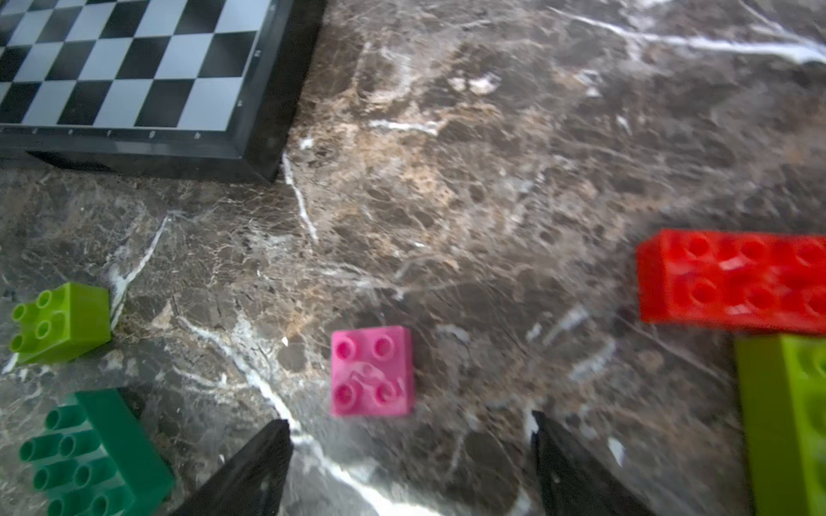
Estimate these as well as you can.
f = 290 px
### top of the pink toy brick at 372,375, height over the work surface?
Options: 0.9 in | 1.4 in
0.9 in

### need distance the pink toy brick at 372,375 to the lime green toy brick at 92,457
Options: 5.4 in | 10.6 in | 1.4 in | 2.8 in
5.4 in

